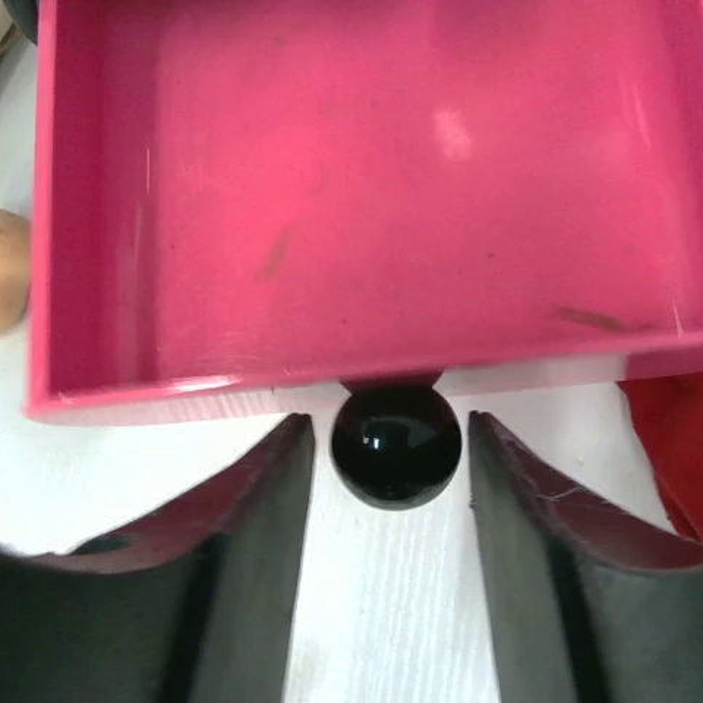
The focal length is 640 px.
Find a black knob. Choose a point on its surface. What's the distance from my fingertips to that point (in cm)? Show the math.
Where the fingertips would meet: pixel (386, 425), depth ≈ 15.0 cm
Black knob: pixel (394, 428), depth ≈ 12.9 cm
Forward = object depth - fingertip depth = 12.9 - 15.0 = -2.1 cm
Right of the fingertips ≈ 0.2 cm
Down from the fingertips ≈ -0.2 cm
Straight-line distance = √(forward² + right² + down²) = √((-2.1)² + 0.2² + (-0.2)²) = 2.1 cm
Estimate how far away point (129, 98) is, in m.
0.186
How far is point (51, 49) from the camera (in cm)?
16.4
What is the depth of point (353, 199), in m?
0.176
